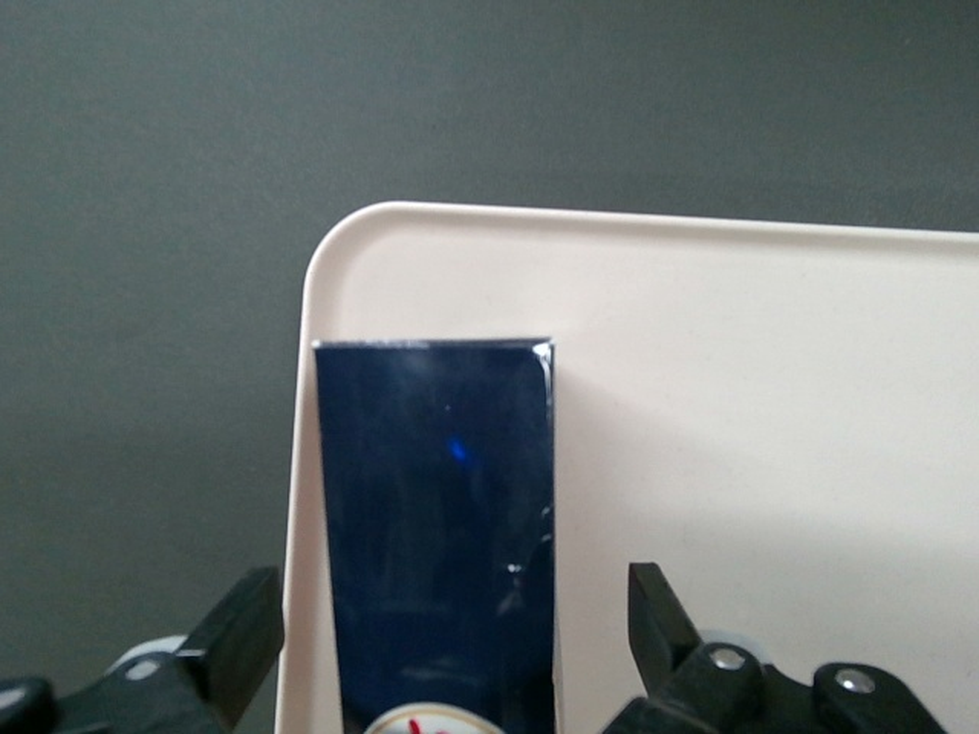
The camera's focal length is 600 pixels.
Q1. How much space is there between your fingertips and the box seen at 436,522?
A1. 20 millimetres.

